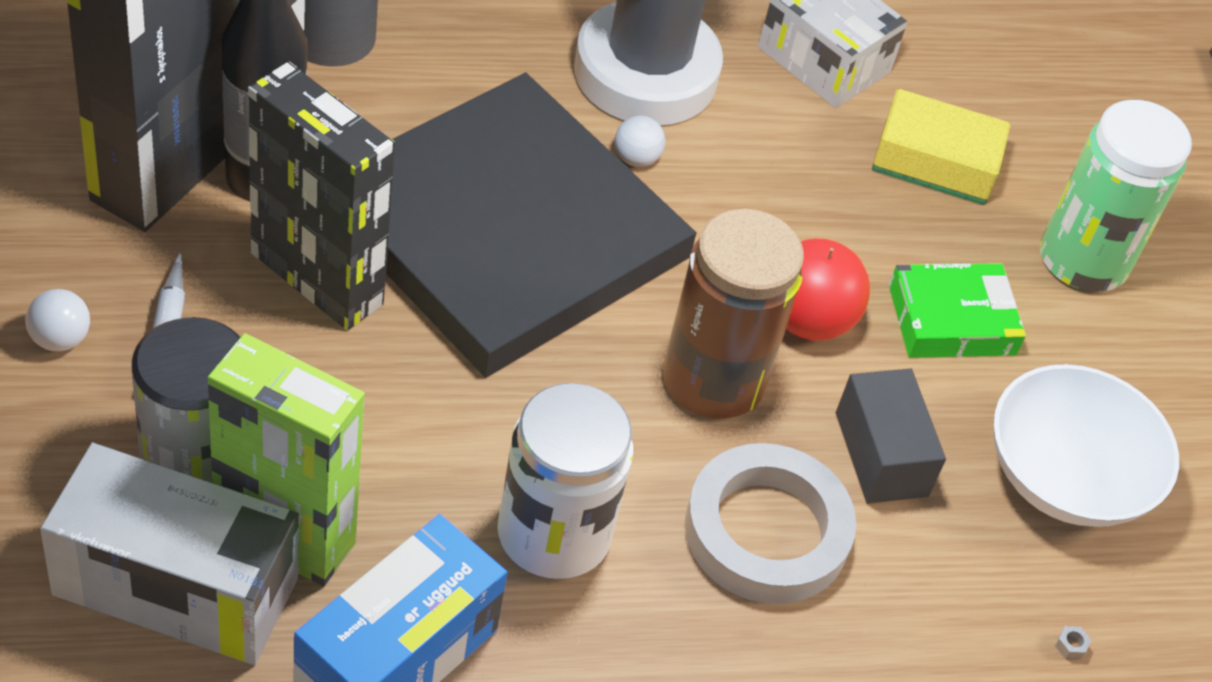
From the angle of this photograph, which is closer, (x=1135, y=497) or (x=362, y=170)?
(x=362, y=170)

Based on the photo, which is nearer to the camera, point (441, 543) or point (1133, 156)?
point (441, 543)

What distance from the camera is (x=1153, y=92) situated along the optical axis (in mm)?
1677

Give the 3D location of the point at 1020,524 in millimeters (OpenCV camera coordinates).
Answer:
(292, 130, 1376)

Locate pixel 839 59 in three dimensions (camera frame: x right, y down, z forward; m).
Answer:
(0.189, -0.228, 1.579)

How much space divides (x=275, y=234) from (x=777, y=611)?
1.454 ft

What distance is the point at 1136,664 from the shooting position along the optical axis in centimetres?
131.8

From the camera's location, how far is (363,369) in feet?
4.542

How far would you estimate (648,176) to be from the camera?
60.50 inches

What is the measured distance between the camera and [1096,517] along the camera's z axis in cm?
133.3

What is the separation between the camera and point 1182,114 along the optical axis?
1.664 meters

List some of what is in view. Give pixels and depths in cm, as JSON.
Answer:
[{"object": "box", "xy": [890, 435], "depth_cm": 134.8}]

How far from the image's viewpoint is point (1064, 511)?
52.57 inches

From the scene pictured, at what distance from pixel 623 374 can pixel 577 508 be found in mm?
205

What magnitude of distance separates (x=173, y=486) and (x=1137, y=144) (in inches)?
28.52

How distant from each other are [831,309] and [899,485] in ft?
0.456

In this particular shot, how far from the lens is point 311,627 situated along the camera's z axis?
1.169m

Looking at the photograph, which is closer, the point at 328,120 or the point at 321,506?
the point at 321,506
